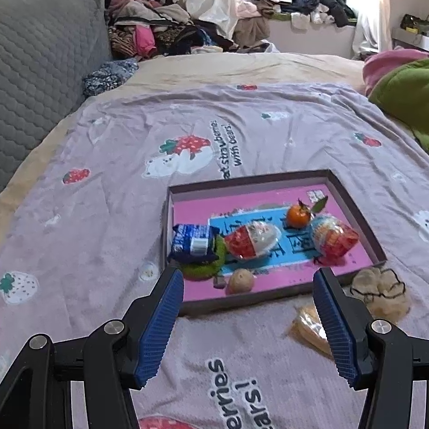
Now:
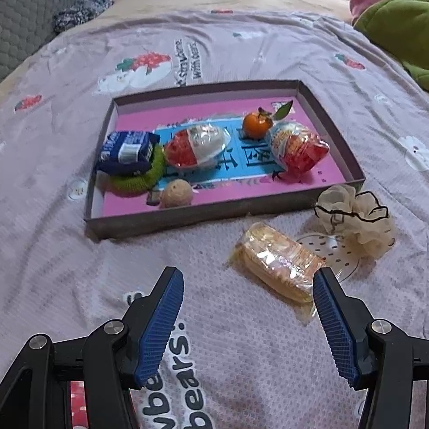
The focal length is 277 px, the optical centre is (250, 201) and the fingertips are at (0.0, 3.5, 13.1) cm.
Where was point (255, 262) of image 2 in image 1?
[308, 331]
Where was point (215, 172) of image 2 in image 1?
[268, 259]
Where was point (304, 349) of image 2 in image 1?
[346, 391]
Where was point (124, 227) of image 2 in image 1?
[199, 308]
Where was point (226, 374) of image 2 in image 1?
[291, 413]
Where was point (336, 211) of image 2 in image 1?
[368, 293]
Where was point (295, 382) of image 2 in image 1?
[342, 415]
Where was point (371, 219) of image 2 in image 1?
[393, 295]
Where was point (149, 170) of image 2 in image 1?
[216, 260]
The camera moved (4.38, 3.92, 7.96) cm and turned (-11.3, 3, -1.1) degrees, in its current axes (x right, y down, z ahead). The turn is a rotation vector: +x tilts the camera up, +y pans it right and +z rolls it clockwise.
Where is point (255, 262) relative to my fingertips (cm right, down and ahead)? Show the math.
Match in image 1: (308, 331)
Lens distortion: too large to triangulate
Depth by eye ≈ 22.5 cm
Right of the camera = (x - centre x) × depth / focal length = (255 - 250) × 22.5 / 277 = 0.4 cm
Down from the camera = (y - centre y) × depth / focal length = (262 - 201) × 22.5 / 277 = 5.0 cm
Offset = (right, down, depth) - fingertips = (0.4, 5.0, 22.5) - (0.0, 3.5, 13.1) = (0.4, 1.5, 9.4) cm
Would the fingertips close on that exact spot? no
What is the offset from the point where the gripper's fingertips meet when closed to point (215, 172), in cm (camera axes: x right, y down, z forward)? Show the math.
Match in image 1: (268, 259)
Lens distortion: small
Without the rotation = (268, 259) rotated by (11.3, -3, 1.1) degrees = (253, 204)
Shift in x = 253 - 215 = 38 px
Pixels from centre = 253 - 250 = 3 px
Depth = (focal length × move right - pixels from centre × move ahead) / shift = (277 × 4.38 - 3 × 7.96) / 38 = (1213.26 - 23.88) / 38 = 1189.38 / 38 = 31.3 cm
Right of the camera = (x - centre x) × depth / focal length = (215 - 250) × 31.3 / 277 = -4.0 cm
Down from the camera = (y - centre y) × depth / focal length = (172 - 201) × 31.3 / 277 = -3.3 cm
Offset = (right, down, depth) - fingertips = (-4.0, -3.3, 31.3) - (0.0, 3.5, 13.1) = (-4.0, -6.8, 18.2) cm
Would the fingertips close on that exact spot? no
